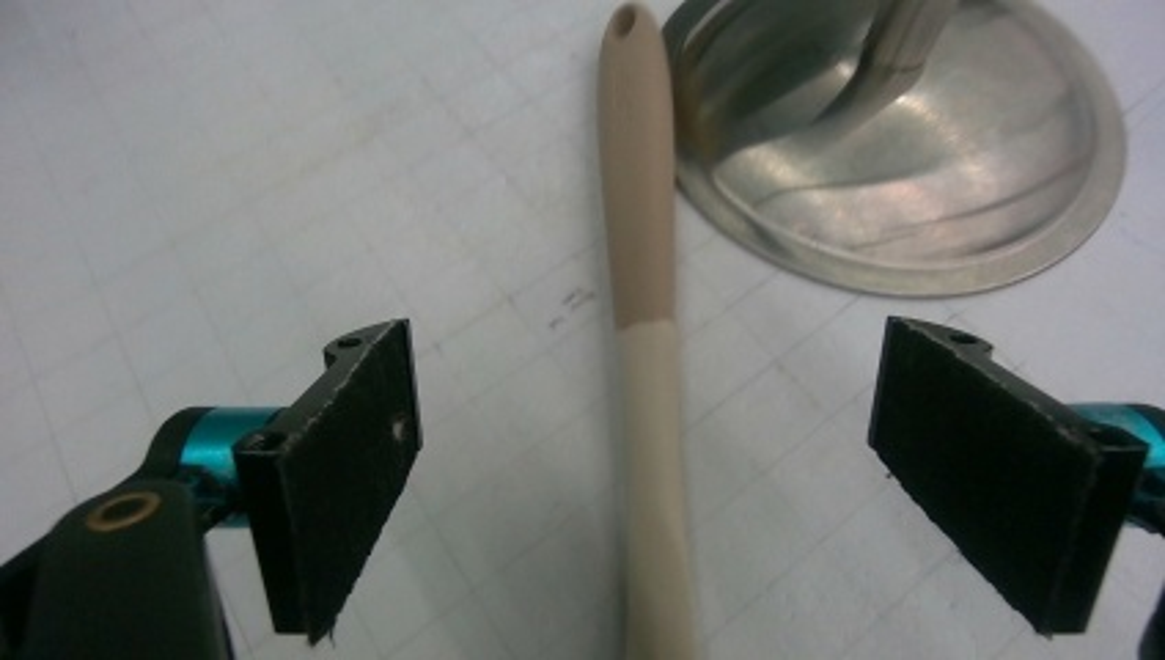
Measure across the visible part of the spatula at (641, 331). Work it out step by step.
Physical size ≈ 1.6 cm
Opposite edges: (617, 333), (680, 330)
Size in the image = √((680 − 617)² + (333 − 330)²) = 63 px
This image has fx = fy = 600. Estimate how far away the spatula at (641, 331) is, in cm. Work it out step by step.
Distance from the camera = focal length × physical size ÷ size in the image = 600 × 1.6 ÷ 63 = 15.2 cm
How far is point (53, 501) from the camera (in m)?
0.152
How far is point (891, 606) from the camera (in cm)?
12.8
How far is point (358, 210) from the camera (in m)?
0.183
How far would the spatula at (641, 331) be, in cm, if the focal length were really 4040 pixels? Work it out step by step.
Distance from the camera = focal length × physical size ÷ size in the image = 4040 × 1.6 ÷ 63 = 102.6 cm
